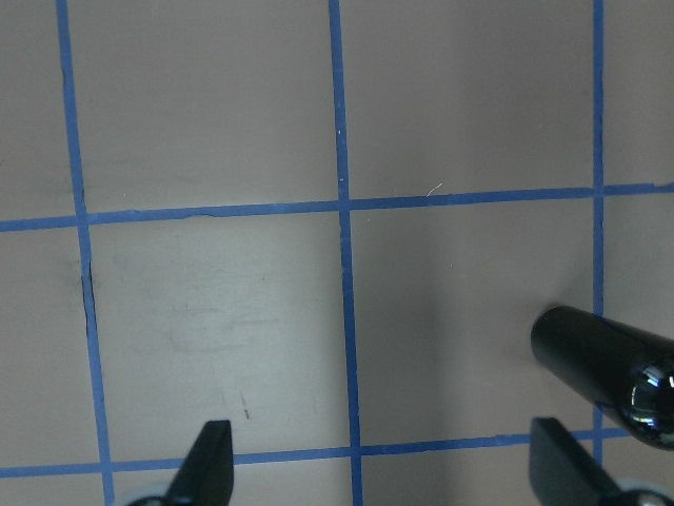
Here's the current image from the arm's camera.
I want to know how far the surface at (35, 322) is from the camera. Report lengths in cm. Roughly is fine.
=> The surface at (35, 322) lies at roughly 45 centimetres from the camera.
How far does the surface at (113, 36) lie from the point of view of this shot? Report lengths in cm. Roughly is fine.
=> The surface at (113, 36) is at a depth of 43 centimetres.
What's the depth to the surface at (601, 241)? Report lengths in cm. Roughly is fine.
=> In this image, the depth of the surface at (601, 241) is roughly 46 centimetres.
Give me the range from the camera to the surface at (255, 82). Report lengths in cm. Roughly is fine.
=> The camera is separated from the surface at (255, 82) by 44 centimetres.
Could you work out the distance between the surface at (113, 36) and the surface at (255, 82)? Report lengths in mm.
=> The distance from the surface at (113, 36) to the surface at (255, 82) is 131 millimetres.
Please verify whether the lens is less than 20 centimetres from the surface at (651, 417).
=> no
